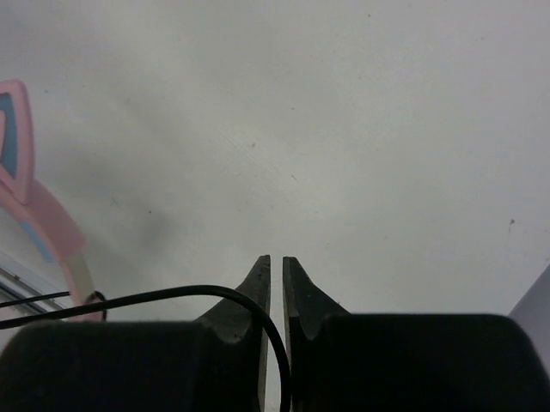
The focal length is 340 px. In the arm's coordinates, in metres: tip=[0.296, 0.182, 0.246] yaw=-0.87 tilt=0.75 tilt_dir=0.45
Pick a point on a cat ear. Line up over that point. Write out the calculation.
Cat ear: at (15, 122)
Spot straight below the gripper: (228, 202)
Error right in the picture ≈ -0.106 m
Error up in the picture ≈ 0.062 m
Picture right, in the arm's axes = (cos(yaw), sin(yaw)) = (cos(-0.87), sin(-0.87)) = (0.645, -0.764)
Picture up, in the arm's axes = (-sin(yaw), cos(yaw)) = (0.764, 0.645)
Move = error right * picture right + error up * picture up = -0.106 * (0.645, -0.764) + 0.062 * (0.764, 0.645) = (-0.021, 0.121) m
New position = tip + move = (0.296, 0.182) + (-0.021, 0.121) = (0.275, 0.303) m
Distance to move = sqrt((-0.021)^2 + 0.121^2) = 0.123 m
Already lined up (within 0.02 m)? 0.123 >= 0.02, so no
